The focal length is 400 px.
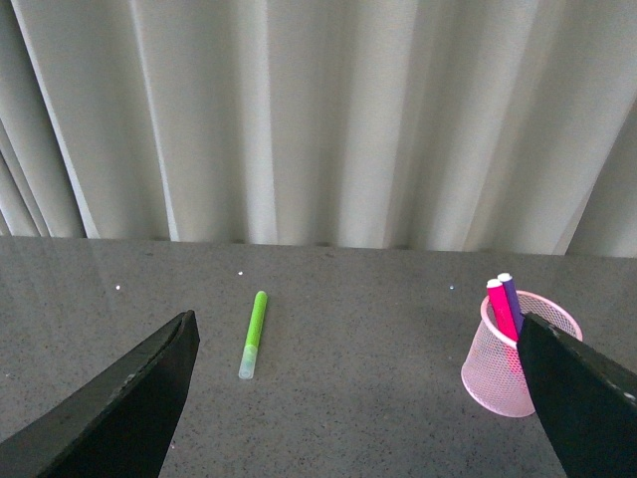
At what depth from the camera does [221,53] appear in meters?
0.53

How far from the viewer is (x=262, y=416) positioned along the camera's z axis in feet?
1.27

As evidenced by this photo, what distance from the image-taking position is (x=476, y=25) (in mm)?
501

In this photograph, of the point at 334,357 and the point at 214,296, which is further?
the point at 214,296

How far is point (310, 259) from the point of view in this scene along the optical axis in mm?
630

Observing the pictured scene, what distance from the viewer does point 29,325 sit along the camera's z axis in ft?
1.57

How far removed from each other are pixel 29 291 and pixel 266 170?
36.0 centimetres

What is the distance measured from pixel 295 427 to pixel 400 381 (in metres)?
0.13

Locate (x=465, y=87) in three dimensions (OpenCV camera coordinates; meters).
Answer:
(0.202, -0.216, 0.541)

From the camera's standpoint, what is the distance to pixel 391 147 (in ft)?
1.83

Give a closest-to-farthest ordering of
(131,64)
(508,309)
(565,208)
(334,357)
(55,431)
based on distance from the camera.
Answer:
(55,431), (508,309), (334,357), (131,64), (565,208)

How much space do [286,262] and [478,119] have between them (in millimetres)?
344

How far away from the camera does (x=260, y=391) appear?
411 millimetres

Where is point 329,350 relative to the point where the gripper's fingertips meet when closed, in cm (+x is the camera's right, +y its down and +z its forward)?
(0.5, 10.2, 36.4)

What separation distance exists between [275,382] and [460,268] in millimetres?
357

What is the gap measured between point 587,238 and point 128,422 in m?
0.79

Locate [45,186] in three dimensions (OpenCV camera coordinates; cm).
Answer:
(-41.2, -8.7, 59.4)

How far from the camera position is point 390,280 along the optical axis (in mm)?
588

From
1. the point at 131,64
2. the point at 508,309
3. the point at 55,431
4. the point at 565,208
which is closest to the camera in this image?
the point at 55,431

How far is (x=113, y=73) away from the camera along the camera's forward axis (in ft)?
1.76

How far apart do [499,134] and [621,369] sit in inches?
20.97

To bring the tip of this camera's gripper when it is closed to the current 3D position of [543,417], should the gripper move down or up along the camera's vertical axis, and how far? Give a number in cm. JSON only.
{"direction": "down", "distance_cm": 1.8}

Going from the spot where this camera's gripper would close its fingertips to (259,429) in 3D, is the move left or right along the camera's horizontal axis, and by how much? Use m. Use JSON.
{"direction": "left", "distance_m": 0.065}

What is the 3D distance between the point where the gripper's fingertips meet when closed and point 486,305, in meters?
0.34

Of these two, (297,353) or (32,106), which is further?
(32,106)

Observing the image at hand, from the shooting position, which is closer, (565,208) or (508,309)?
(508,309)

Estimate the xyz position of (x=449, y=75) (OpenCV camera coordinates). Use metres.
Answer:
(0.183, -0.236, 0.549)
